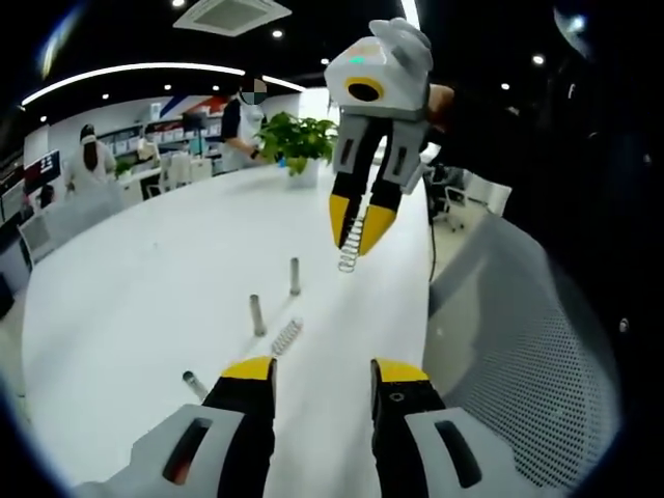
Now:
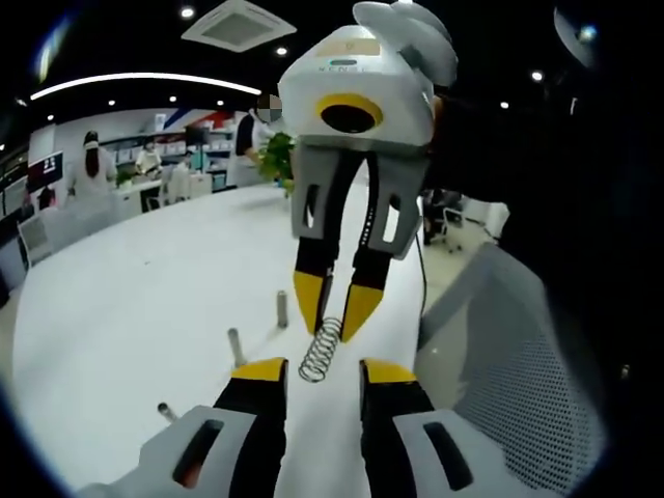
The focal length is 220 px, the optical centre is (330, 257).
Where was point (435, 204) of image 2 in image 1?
[437, 183]
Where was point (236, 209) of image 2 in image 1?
[239, 188]
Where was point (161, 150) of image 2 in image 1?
[158, 139]
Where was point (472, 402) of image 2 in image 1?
[485, 363]
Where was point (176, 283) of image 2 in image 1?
[186, 261]
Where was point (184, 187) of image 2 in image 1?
[184, 172]
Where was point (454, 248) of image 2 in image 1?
[457, 227]
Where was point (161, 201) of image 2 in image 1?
[161, 188]
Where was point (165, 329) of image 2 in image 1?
[178, 306]
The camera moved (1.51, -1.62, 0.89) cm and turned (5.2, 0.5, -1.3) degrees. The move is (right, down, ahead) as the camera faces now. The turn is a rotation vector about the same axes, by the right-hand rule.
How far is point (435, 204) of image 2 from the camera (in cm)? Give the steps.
Match in image 1: (437, 183)
Lens distortion: too large to triangulate
Depth ≈ 299.4 cm
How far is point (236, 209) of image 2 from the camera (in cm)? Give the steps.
Match in image 1: (239, 188)
Lens distortion: too large to triangulate
Depth ≈ 90.1 cm
